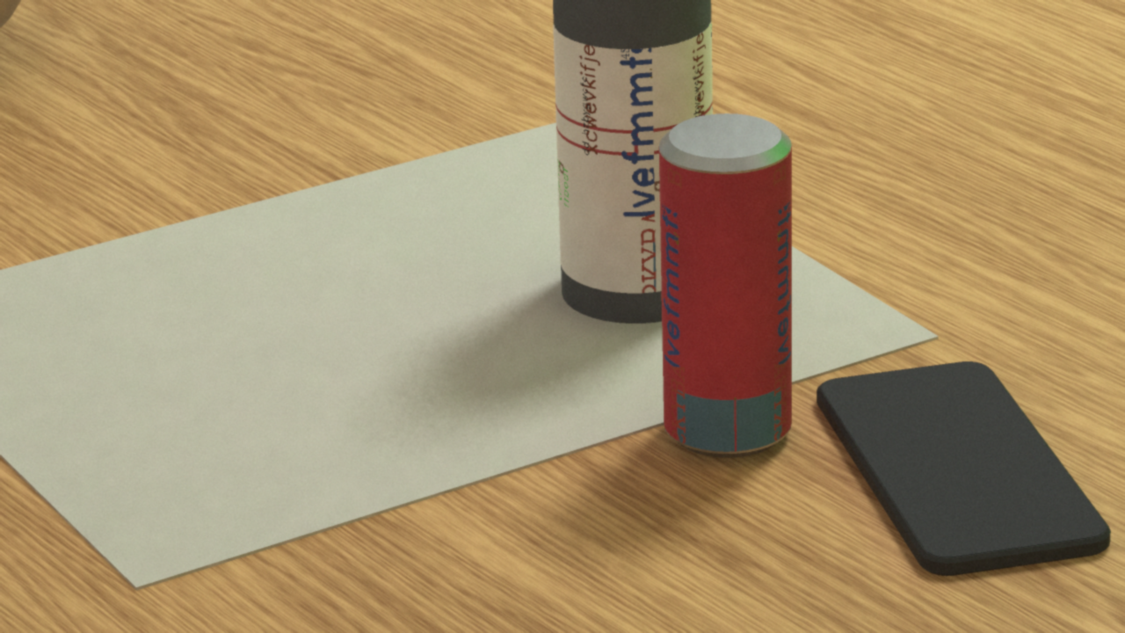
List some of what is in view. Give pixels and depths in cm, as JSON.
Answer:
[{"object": "phone", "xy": [961, 469], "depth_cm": 148.3}]

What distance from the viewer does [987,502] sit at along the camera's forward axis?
4.781 feet

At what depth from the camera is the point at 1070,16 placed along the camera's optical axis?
1.941 metres

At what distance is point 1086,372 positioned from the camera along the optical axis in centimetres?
157.4

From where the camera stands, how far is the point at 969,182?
69.05 inches

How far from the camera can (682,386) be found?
150.1 centimetres

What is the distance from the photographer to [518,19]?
1958 mm

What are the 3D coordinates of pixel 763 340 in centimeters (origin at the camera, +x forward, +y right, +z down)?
(148.7, 8.1, 1.0)

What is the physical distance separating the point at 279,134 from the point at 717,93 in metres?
0.222

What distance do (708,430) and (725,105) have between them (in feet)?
1.237

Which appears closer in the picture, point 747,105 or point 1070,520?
point 1070,520

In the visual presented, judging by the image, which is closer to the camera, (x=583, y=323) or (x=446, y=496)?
(x=446, y=496)

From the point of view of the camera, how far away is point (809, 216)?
172.4cm

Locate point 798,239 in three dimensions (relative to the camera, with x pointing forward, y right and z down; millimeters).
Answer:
(1702, 109, -36)

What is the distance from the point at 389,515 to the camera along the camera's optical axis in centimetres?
147.8

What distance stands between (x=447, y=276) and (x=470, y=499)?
207mm

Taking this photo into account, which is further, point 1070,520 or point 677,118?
point 677,118

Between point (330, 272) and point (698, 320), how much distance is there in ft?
0.838
